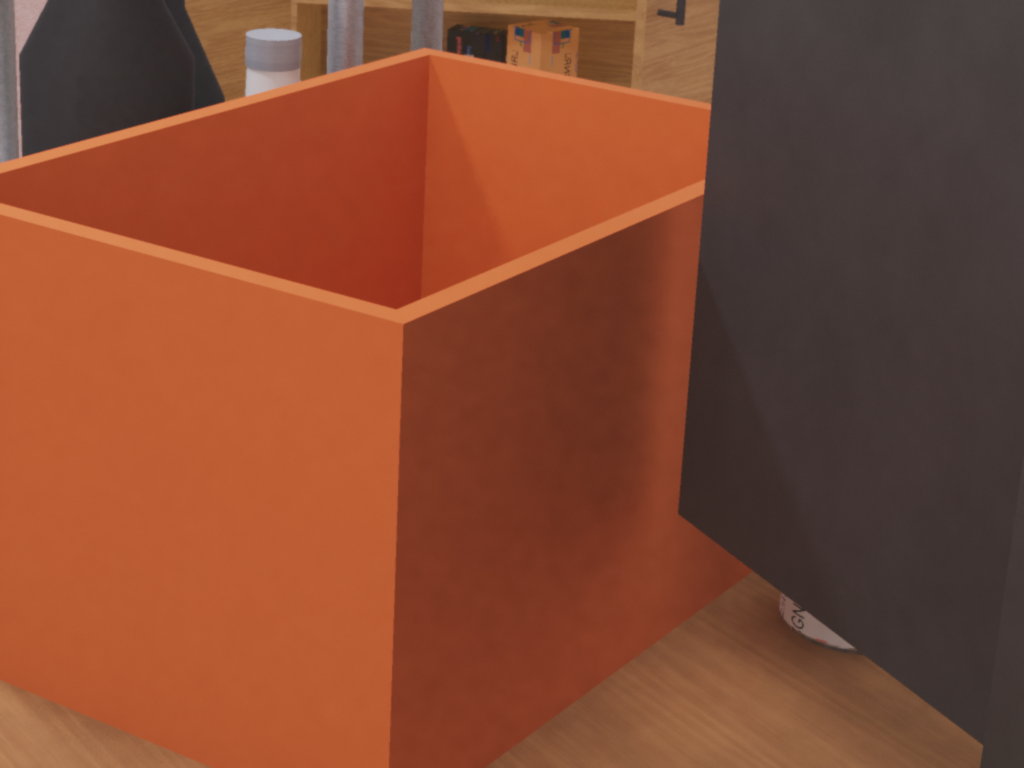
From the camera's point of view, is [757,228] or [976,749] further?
[976,749]

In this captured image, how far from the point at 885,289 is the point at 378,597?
8.96 inches

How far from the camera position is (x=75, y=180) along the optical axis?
3.373 ft

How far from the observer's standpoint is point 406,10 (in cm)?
325.4

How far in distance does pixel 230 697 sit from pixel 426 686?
0.09 m

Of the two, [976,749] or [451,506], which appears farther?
[976,749]

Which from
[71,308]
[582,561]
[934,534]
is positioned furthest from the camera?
[582,561]

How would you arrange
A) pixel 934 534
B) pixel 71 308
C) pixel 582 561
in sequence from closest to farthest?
pixel 934 534, pixel 71 308, pixel 582 561

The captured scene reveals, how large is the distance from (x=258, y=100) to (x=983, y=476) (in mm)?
464

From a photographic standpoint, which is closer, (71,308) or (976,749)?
(71,308)

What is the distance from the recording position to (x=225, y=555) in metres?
0.91

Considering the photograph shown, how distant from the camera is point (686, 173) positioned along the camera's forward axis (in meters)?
1.17

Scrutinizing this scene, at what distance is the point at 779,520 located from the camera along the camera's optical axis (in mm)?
948

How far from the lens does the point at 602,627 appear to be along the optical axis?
1027 millimetres

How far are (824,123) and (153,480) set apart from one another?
307 millimetres

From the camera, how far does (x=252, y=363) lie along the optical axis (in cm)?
87.6

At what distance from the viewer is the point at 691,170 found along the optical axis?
117.2 centimetres

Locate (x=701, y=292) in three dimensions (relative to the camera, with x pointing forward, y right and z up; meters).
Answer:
(0.982, 0.082, 0.040)

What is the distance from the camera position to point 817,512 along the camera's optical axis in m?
0.92

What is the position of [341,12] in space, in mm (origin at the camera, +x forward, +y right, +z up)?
(1290, -97, 212)

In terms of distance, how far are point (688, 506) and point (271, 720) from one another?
216 mm

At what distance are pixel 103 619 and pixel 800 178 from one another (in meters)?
0.35

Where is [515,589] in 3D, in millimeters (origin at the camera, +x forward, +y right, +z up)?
(949, 1, -86)
